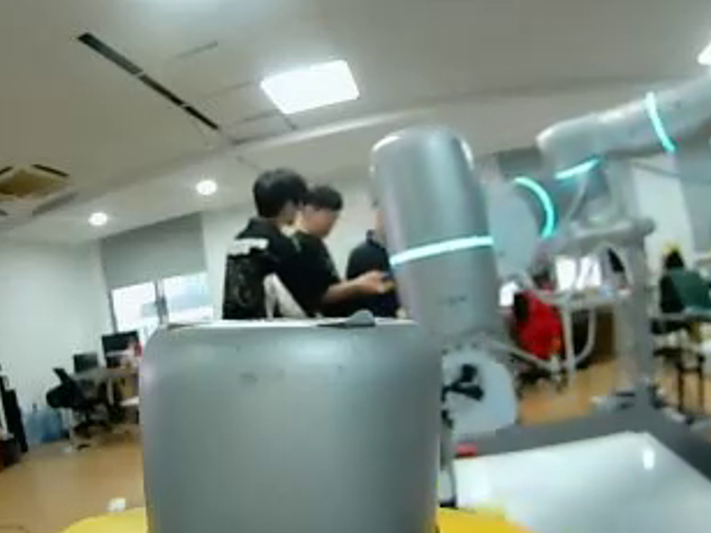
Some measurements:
How much extra depth does the surface at (x=533, y=439) have over the surface at (x=448, y=163)? Report lengths in feet. Tell me briefly.
Around 1.1 feet deeper.
How far back from the lens is the surface at (x=126, y=494)? Report lengths in feet. Tell me briefly.
I'd say 9.0 feet.
What's the spatial distance between the surface at (x=251, y=8) and the surface at (x=126, y=494)? Report lengths in feet. Tell me briefly.
My estimate is 10.1 feet.
Estimate depth: the surface at (x=255, y=42). Report lengths in feet. Tell me briefly.
It's about 8.7 feet away.
how far apart the surface at (x=255, y=42) and the surface at (x=533, y=439)
Report lengths in feet. Tell me briefly.
The distance is about 8.7 feet.
